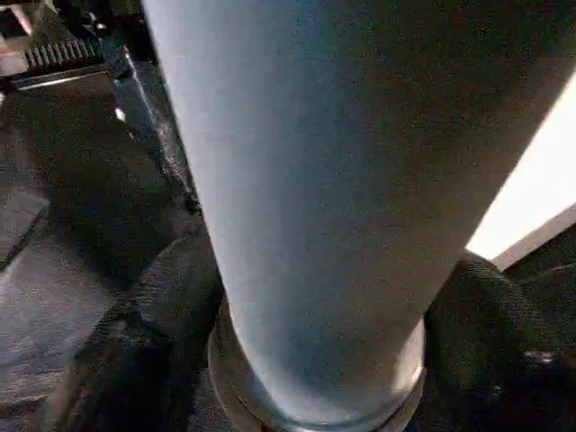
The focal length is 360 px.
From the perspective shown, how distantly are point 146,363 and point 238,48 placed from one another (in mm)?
54

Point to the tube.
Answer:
(306, 181)

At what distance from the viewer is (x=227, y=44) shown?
0.122 ft

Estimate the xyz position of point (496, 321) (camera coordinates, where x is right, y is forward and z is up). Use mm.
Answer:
(41, 69, -20)

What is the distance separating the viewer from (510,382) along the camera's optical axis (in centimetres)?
6.2

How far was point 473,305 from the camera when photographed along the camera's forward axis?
7.4cm

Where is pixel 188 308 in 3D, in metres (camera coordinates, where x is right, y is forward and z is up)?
(-0.021, 0.075, -0.019)

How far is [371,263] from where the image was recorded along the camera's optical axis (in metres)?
0.05

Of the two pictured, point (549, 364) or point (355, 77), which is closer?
point (355, 77)

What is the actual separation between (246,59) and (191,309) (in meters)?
0.06

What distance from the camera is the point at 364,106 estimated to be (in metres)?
0.04

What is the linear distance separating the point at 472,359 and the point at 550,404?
0.044ft

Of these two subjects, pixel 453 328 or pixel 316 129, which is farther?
pixel 453 328

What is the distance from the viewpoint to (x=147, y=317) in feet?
0.22

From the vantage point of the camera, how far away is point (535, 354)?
2.44 inches

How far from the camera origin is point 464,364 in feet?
0.23
